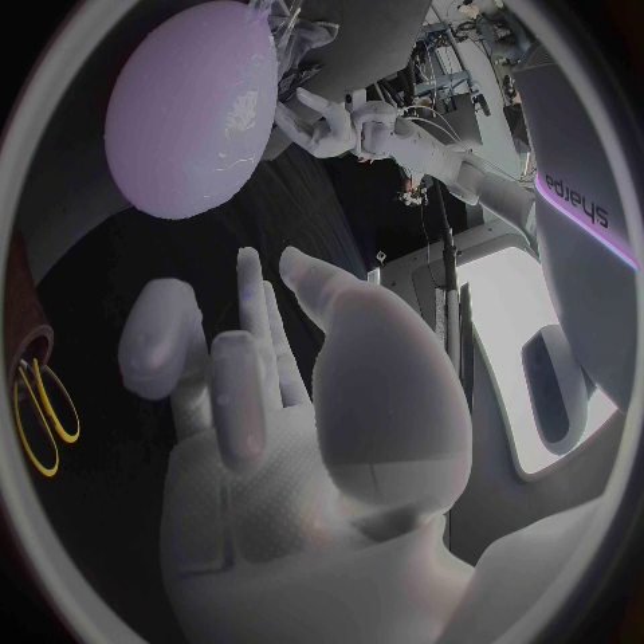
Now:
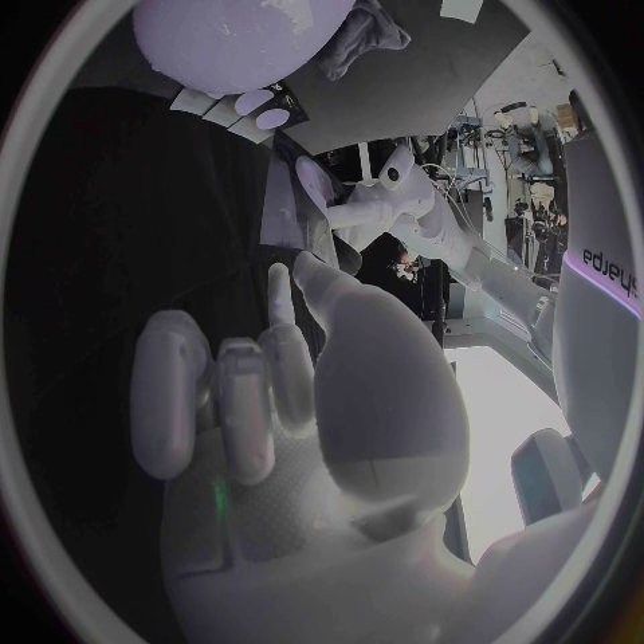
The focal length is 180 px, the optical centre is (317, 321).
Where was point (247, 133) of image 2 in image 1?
hidden
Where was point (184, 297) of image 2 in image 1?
[223, 315]
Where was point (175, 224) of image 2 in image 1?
[195, 263]
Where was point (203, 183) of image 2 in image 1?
[204, 214]
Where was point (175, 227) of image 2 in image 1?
[196, 265]
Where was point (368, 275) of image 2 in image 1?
[379, 213]
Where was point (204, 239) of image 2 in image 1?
[223, 260]
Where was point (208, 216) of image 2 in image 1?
[219, 239]
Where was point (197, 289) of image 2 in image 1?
[231, 303]
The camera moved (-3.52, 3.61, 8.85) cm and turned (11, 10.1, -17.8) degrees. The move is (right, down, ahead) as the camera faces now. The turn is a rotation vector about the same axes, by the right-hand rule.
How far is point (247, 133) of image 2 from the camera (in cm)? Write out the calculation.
Match in image 1: hidden, so can't triangulate
Depth by eye: about 35.9 cm
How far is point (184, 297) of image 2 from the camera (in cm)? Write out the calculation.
Match in image 1: (223, 315)
Lens distortion: too large to triangulate
Depth by eye: about 54.0 cm
